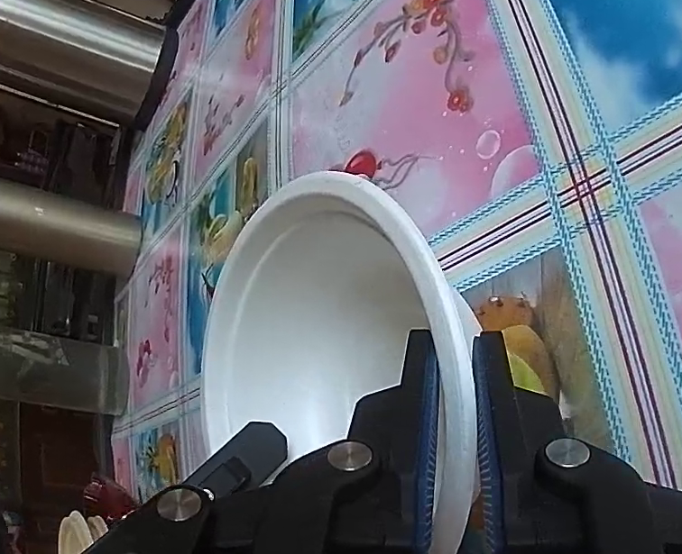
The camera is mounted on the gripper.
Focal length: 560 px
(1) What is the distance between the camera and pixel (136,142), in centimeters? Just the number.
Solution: 62
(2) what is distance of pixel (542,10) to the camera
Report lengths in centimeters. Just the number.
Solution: 16
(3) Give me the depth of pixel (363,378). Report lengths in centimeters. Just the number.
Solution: 18
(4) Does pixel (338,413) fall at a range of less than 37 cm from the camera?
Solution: yes
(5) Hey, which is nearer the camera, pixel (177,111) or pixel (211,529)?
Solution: pixel (211,529)
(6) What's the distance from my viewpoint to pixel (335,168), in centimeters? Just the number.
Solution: 24
